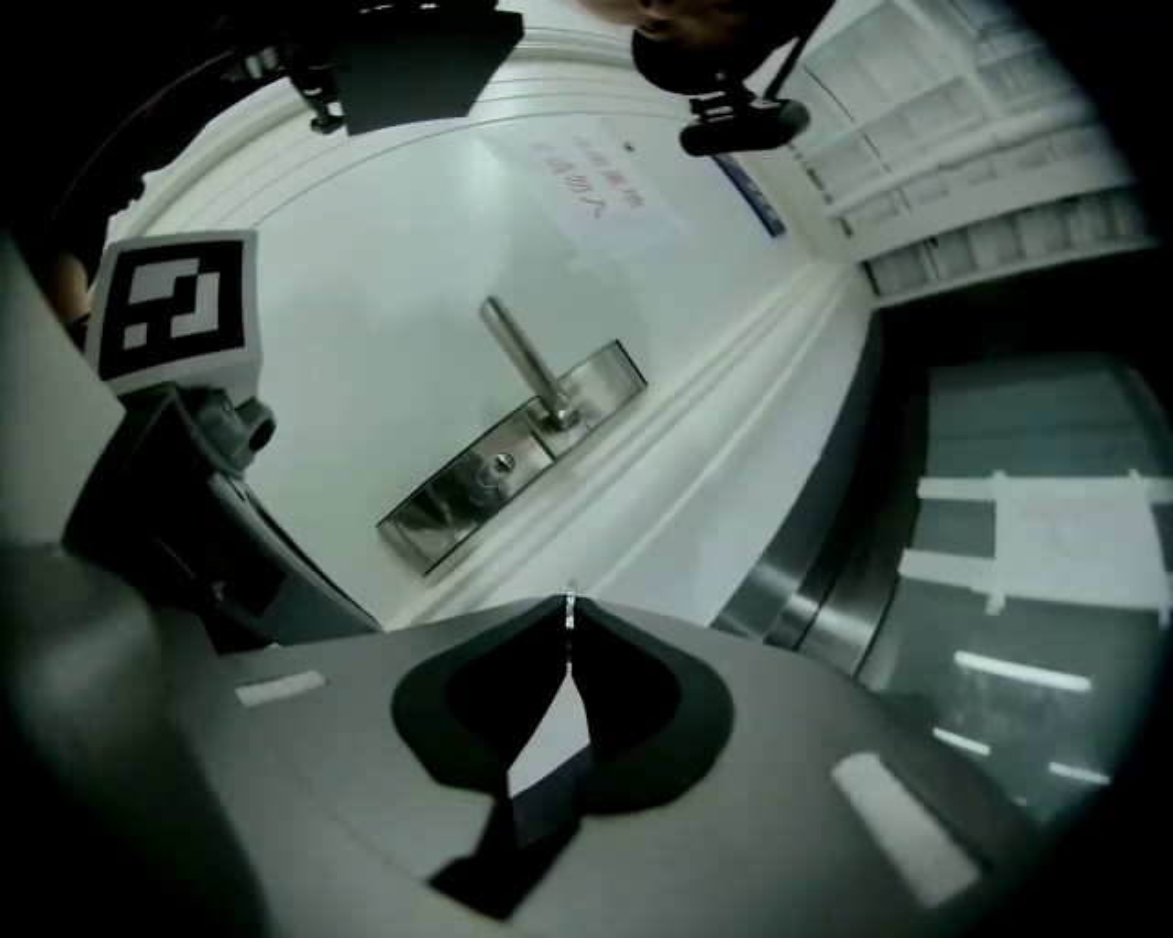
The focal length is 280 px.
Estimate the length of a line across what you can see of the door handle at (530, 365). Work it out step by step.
True size: about 12.8 cm
Edges: (489, 297), (568, 427)
Apparent size = sqrt((568 - 489)^2 + (427 - 297)^2) = 152 px
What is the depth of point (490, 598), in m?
0.234
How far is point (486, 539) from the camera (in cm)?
26.0
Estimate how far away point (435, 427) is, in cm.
25.1
